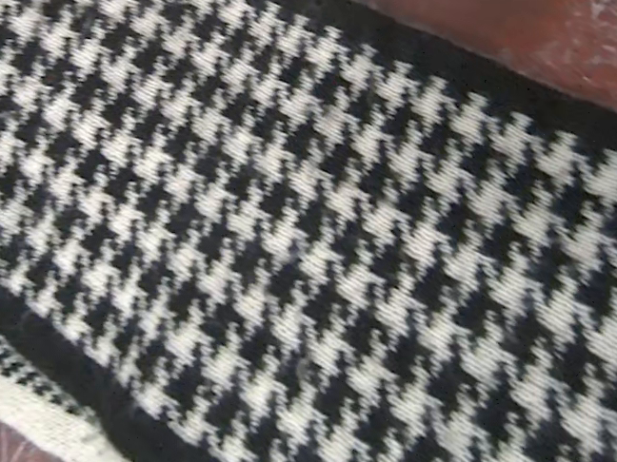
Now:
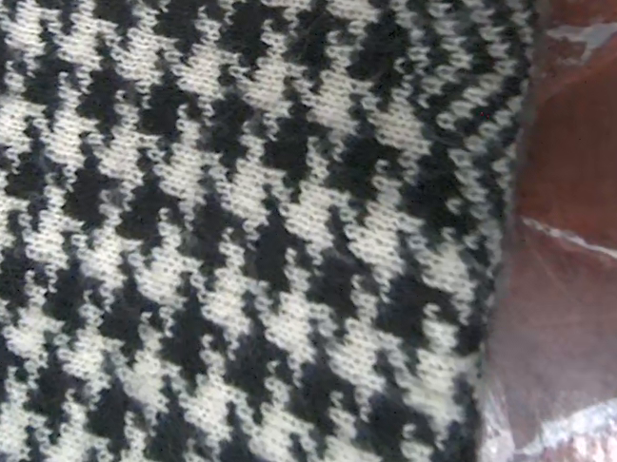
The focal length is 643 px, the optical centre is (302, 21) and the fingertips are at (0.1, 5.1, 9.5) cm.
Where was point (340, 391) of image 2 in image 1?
out of view
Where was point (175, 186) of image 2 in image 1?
[502, 298]
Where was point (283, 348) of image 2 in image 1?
[575, 437]
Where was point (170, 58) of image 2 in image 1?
[511, 209]
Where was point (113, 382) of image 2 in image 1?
[429, 432]
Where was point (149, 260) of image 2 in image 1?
[473, 346]
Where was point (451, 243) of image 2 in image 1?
out of view
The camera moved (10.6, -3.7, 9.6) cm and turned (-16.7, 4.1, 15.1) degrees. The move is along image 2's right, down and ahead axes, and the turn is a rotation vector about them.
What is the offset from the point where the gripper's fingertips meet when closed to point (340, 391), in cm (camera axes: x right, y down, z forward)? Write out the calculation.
In image 1: out of view, so can't triangulate
Depth by eye ≈ 15.5 cm
Right of the camera ≈ 0.9 cm
Down from the camera ≈ 8.3 cm
Offset = (right, down, depth) - fingertips = (0.9, 8.3, 15.5) - (0.1, 5.1, 9.5) = (0.8, 3.2, 6.0) cm
Would the fingertips close on that exact spot? no
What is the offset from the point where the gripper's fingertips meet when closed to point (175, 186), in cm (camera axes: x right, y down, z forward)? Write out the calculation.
In image 1: (502, 298)
Lens distortion: small
With the camera's turn undone = (502, 298) rotated by (16.7, -4.1, -15.1) degrees = (478, 45)
Disparity in x = 478 - 175 = 303 px
Pixels from centre = 478 - 302 = 176 px
Depth = (focal length * move right - pixels from centre * move ahead) / disparity = (643 * 10.6 - 176 * 9.6) / 303 = (6815.8 - 1689.6) / 303 = 5126.2 / 303 = 16.9 cm
Right of the camera ≈ -3.3 cm
Down from the camera ≈ 4.1 cm
Offset = (right, down, depth) - fingertips = (-3.3, 4.1, 16.9) - (0.1, 5.1, 9.5) = (-3.4, -1.0, 7.4) cm
Would the fingertips close on that exact spot? no
